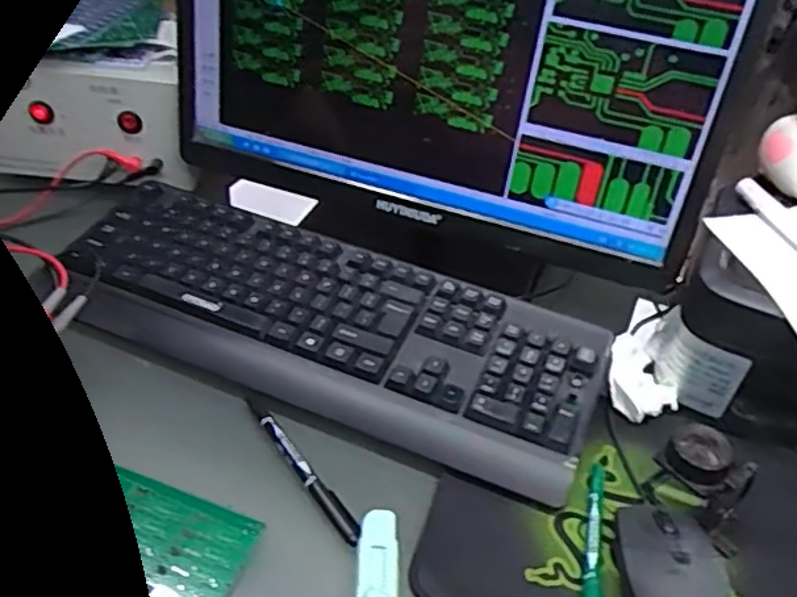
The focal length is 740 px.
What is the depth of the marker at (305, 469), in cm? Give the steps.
Opposite edges: (251, 400), (357, 542)
Actual size parallel to the image plane ≈ 11.8 cm
Size in pixels = √((357 − 251)² + (542 − 400)²) = 177 px
Distance = focal length × actual size / size in pixels = 740 × 11.8 / 177 = 49.3 cm
